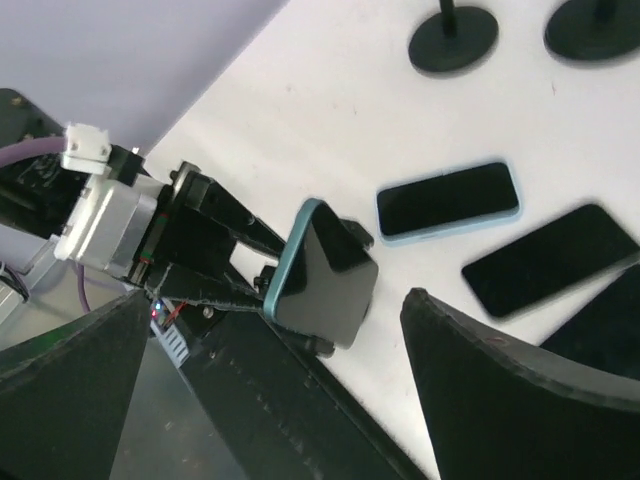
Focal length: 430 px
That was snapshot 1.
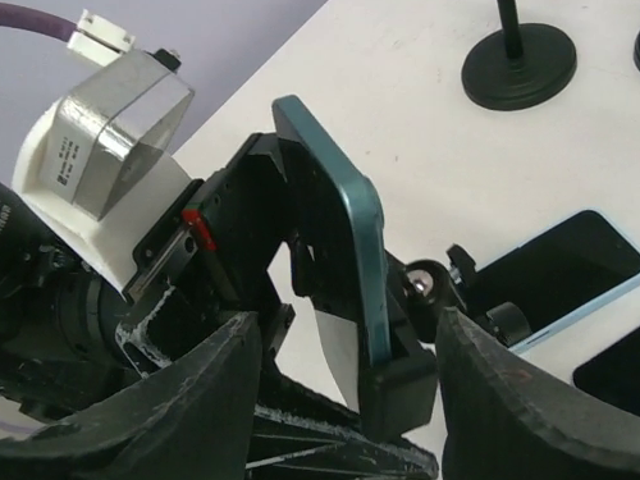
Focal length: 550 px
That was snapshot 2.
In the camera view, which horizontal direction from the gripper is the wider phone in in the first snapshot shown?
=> Right
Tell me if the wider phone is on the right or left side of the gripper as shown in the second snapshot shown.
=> Right
